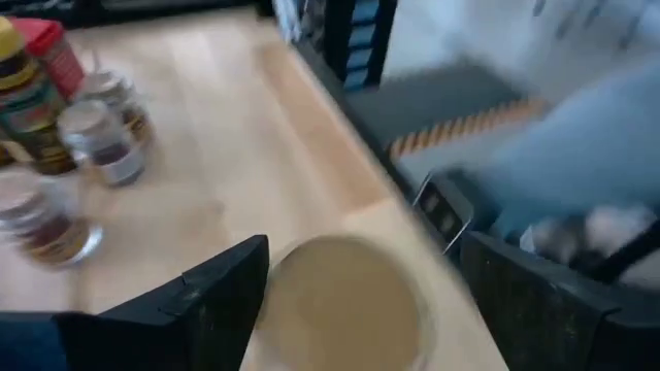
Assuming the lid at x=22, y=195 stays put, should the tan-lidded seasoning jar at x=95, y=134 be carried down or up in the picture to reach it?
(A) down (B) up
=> (A)
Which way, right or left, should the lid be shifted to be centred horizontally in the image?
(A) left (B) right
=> (B)
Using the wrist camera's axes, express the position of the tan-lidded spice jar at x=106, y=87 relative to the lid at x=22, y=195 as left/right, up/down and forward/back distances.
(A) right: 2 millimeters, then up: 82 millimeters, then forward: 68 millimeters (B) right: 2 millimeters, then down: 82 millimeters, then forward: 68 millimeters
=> (A)
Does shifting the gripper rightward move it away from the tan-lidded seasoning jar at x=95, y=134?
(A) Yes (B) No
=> (A)
